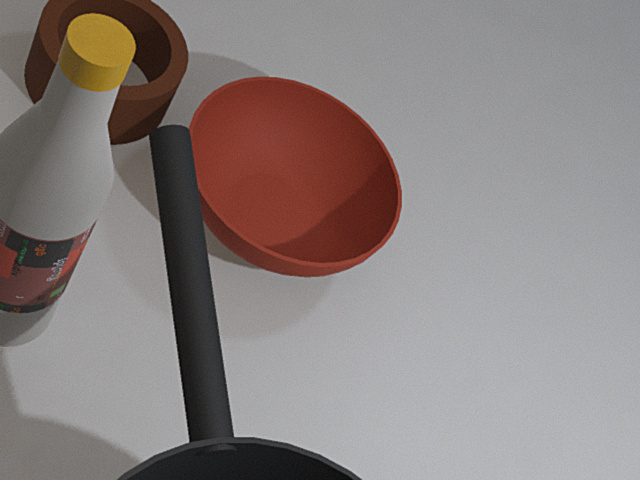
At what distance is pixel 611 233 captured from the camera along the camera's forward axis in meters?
0.92

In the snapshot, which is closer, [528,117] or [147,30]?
[147,30]

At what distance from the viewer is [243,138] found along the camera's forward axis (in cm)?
79.6

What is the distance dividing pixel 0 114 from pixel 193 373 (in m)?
0.28

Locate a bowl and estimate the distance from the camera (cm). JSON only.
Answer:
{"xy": [292, 177], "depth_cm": 80.8}

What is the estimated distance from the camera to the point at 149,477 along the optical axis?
0.55m

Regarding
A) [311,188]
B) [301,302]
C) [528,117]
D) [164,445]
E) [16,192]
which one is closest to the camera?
[16,192]

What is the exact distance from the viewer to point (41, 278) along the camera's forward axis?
0.60 m

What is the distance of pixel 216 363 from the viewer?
564 mm

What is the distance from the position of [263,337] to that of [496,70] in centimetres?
36.6

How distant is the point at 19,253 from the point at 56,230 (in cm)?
2.9

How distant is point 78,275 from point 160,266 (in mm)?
54

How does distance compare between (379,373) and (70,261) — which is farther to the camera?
(379,373)

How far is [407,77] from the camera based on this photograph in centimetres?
92.2

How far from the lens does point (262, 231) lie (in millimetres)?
772

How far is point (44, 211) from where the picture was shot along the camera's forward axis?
550mm

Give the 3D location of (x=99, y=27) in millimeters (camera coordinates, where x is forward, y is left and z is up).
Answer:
(501, 96, 93)

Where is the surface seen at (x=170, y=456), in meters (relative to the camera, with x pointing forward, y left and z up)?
(0.535, 0.070, -0.101)
